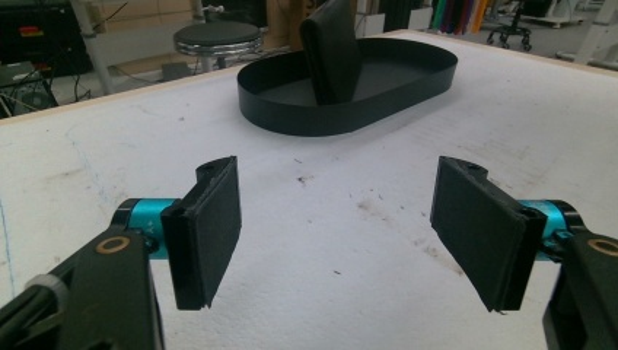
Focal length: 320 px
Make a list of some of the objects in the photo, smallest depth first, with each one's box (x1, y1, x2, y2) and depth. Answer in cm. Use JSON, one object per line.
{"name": "black oval tray", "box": [238, 38, 458, 136], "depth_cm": 36.5}
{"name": "round stool", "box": [173, 22, 262, 71], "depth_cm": 103.6}
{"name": "office chair", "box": [487, 0, 532, 51], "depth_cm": 304.6}

